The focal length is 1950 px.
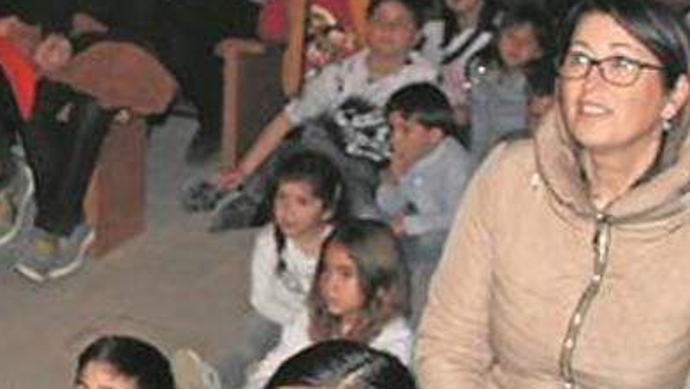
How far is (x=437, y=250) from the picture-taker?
5.74m

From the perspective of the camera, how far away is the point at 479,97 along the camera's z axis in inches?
246

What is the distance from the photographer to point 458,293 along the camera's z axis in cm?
339

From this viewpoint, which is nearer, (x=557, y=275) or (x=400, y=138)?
(x=557, y=275)

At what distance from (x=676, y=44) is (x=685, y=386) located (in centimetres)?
58

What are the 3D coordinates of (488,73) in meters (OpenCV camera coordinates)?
(0.45, -0.39, 6.26)

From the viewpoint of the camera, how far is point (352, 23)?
22.4 feet

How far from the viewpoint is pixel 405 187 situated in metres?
5.83

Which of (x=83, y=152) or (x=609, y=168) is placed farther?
(x=83, y=152)

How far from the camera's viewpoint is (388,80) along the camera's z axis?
6.16 metres

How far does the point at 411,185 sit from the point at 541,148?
254 cm

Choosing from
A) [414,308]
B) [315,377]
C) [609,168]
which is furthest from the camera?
[414,308]

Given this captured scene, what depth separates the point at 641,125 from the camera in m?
3.14

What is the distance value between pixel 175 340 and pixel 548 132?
2575 millimetres

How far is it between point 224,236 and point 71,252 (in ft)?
1.93

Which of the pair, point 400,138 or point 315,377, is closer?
point 315,377

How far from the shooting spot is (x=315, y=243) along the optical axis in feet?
16.7

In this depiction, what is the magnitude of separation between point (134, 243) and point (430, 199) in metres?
1.16

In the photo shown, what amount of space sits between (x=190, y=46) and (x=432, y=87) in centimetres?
152

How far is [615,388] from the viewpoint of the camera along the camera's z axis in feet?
10.8

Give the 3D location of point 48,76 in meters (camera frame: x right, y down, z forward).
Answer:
(-0.94, -0.37, 6.12)

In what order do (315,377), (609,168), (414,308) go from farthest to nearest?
(414,308), (609,168), (315,377)

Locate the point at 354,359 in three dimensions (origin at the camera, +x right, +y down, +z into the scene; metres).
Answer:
(0.01, 0.23, 2.73)
